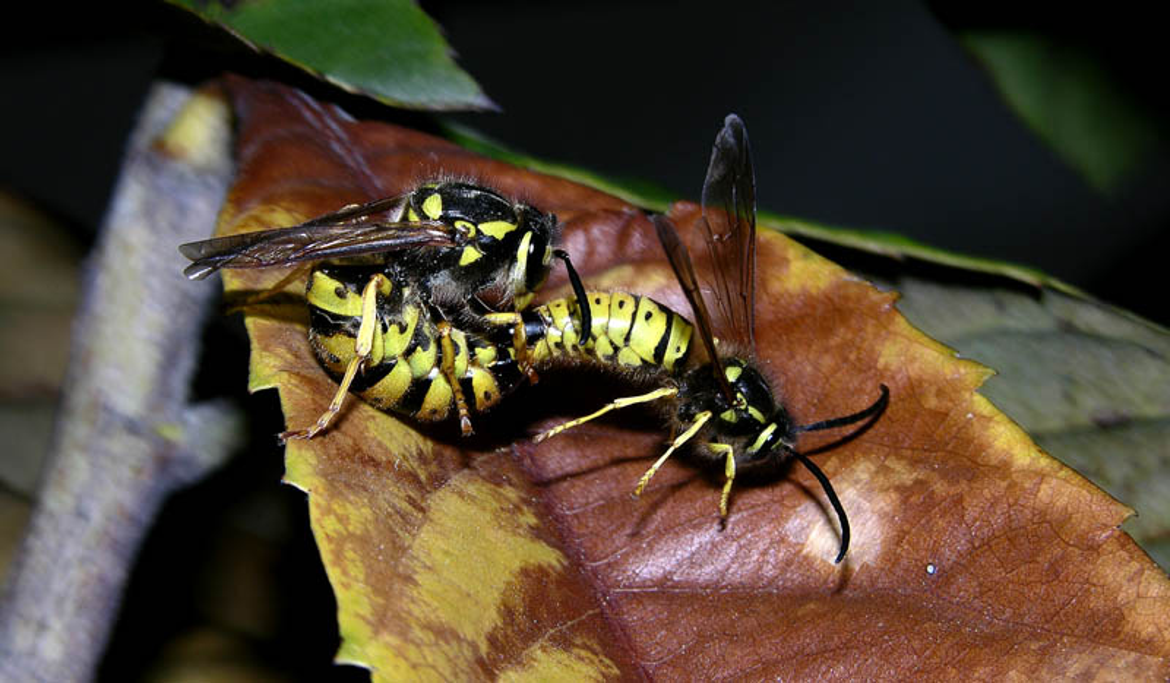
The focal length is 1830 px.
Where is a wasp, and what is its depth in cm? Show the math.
Position in the image: (726, 334)
Endpoints: (717, 136), (840, 557)
Size in pixels = sqrt((840 - 717)**2 + (557 - 136)**2) = 439 px
True size ~ 2.1 cm
Distance from the camera = focal length * true size / size in pixels = 1830 * 2.1 / 439 = 8.8 cm
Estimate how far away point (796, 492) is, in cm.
8.1
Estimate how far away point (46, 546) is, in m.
0.086
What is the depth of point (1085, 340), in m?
0.094
